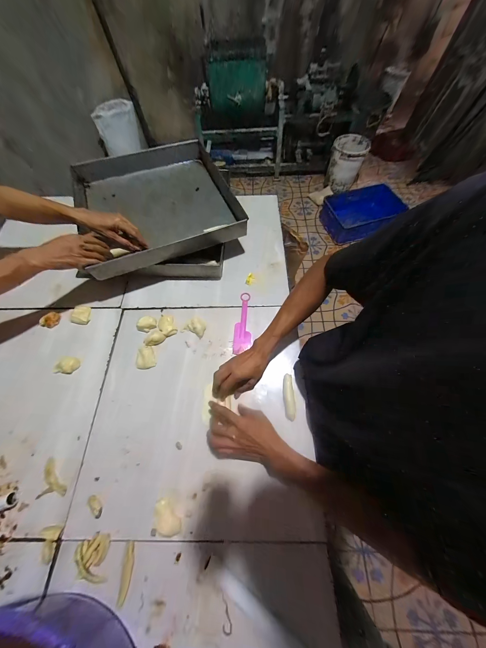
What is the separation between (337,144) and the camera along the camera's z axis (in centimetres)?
187.5

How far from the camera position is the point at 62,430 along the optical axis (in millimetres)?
463

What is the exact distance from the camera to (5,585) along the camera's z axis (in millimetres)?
350

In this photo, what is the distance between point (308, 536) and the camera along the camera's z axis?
14.82 inches

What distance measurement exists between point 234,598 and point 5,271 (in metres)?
0.759

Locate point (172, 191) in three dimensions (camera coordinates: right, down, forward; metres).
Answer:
(-0.276, -0.517, 0.798)

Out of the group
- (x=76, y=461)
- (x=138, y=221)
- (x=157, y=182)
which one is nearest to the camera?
(x=76, y=461)

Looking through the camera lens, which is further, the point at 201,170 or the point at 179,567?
the point at 201,170

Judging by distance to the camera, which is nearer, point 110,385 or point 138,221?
point 110,385

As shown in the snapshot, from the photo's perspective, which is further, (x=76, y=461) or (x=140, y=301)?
(x=140, y=301)

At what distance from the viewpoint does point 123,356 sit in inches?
20.66

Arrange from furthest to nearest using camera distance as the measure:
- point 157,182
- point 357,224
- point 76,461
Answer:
1. point 357,224
2. point 157,182
3. point 76,461

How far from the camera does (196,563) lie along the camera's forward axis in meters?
0.360

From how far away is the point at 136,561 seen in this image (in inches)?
14.25

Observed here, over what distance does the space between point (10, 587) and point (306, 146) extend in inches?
123.86

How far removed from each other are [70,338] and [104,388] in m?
0.186

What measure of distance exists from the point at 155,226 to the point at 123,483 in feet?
3.081

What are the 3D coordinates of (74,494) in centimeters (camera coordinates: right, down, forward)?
(-33.8, 34.2, 41.0)

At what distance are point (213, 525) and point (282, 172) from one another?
106.62 inches

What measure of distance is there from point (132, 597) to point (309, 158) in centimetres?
306.8

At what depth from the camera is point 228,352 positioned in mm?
528

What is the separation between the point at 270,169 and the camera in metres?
2.197

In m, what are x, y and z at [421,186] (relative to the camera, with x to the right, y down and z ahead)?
(1.760, -1.351, 2.013)
